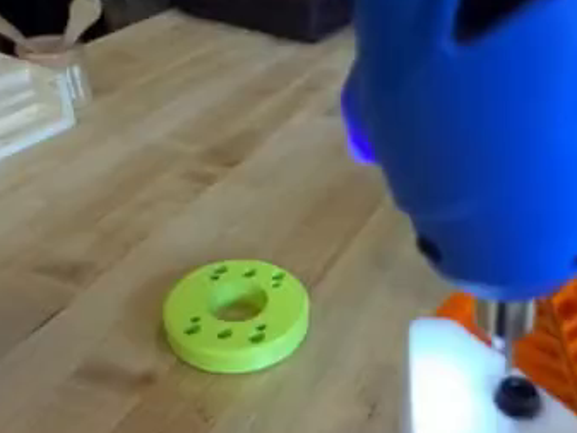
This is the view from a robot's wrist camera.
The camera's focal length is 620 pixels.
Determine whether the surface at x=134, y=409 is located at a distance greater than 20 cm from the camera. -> Yes
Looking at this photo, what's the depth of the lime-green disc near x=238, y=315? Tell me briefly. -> Around 40.8 cm.
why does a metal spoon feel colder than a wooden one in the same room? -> metal conducts heat away from your hand faster than wood does.
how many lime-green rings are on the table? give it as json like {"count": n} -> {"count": 1}
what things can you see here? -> a green ring with holes, a blue power tool, a white piece with a black screw, something orange, a jar, a white tray and a wooden table
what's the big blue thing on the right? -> it looks like the body of a power tool, maybe an electric screwdriver or drill.
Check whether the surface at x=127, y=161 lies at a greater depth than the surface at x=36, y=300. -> Yes
